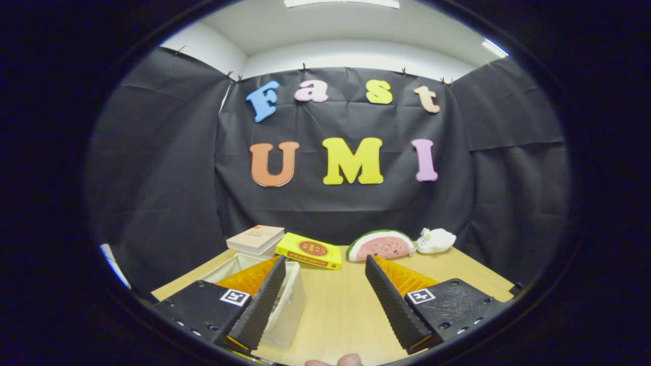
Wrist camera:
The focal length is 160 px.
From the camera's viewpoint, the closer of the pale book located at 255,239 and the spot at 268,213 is the pale book located at 255,239.
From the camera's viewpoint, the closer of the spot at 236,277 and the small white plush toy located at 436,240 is the spot at 236,277.
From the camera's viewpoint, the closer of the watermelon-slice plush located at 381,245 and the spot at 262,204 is the watermelon-slice plush located at 381,245.
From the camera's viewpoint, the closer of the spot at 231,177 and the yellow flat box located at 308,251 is the yellow flat box located at 308,251.
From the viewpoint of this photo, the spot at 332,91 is 94cm away.
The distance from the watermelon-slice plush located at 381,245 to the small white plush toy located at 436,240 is 26cm.
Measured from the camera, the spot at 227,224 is 95cm away.
